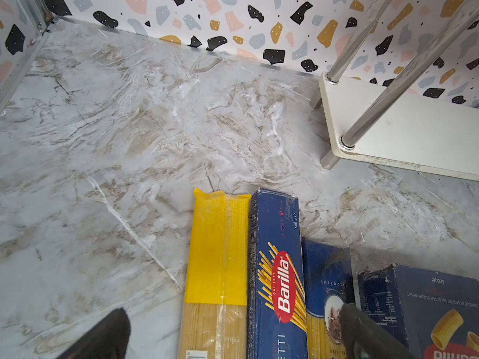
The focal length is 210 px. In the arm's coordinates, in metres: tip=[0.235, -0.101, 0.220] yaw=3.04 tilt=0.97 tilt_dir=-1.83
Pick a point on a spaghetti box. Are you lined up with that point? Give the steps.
Spaghetti box: at (276, 355)
Going straight down, the gripper lands at: (201, 317)
Gap right in the picture ≈ 0.087 m
Gap up in the picture ≈ -0.037 m
Picture right, in the arm's axes = (cos(yaw), sin(yaw)) = (cos(3.04), sin(3.04)) = (-0.995, 0.101)
Picture up, in the arm's axes = (-sin(yaw), cos(yaw)) = (-0.101, -0.995)
Move = gap right · picture right + gap up · picture up = 0.087 · (-0.995, 0.101) + (-0.037) · (-0.101, -0.995) = (-0.083, 0.046) m
Goal = tip + move = (0.235, -0.101) + (-0.083, 0.046) = (0.152, -0.055) m
Length of the move = √((-0.083)² + 0.046²) = 0.095 m
Lined up (within 0.02 m)? 0.095 ≥ 0.02, so no
